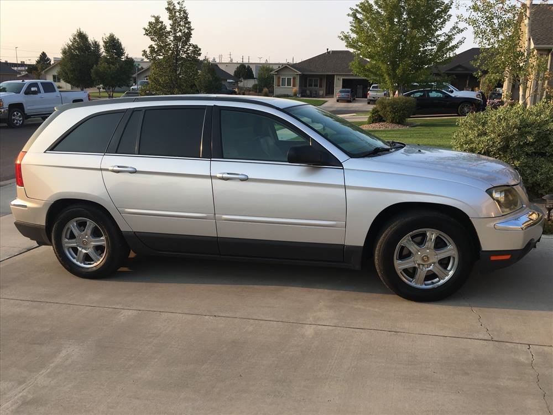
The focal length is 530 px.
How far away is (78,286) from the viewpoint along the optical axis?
5.42 metres

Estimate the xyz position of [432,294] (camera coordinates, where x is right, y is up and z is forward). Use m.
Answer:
(1.37, -0.76, 4.61)

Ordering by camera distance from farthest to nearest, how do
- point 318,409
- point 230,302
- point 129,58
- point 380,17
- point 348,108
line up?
point 129,58, point 348,108, point 380,17, point 230,302, point 318,409

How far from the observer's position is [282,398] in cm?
336

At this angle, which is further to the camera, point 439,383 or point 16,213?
point 16,213

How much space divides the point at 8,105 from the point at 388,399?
79.1ft

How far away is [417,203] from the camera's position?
4551 millimetres

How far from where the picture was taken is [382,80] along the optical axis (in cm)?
2458

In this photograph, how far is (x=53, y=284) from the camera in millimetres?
5496

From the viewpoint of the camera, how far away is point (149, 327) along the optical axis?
4410 millimetres

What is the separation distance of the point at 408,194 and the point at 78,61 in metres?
54.9

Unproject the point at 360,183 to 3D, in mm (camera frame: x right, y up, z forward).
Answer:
(731, 204, 4555)

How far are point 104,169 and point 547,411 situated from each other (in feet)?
14.1

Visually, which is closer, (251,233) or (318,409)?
(318,409)

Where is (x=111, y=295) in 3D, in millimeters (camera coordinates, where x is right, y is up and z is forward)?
(-1619, -860, 5152)

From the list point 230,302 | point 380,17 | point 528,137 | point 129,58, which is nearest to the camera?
point 230,302

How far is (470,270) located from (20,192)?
15.2ft

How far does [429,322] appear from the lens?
4.27m

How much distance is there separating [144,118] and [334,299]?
262cm

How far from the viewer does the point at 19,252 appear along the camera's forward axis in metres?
6.57

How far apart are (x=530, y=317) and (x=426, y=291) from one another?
837mm

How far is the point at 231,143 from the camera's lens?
5.02 metres

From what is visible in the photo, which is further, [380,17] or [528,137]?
[380,17]
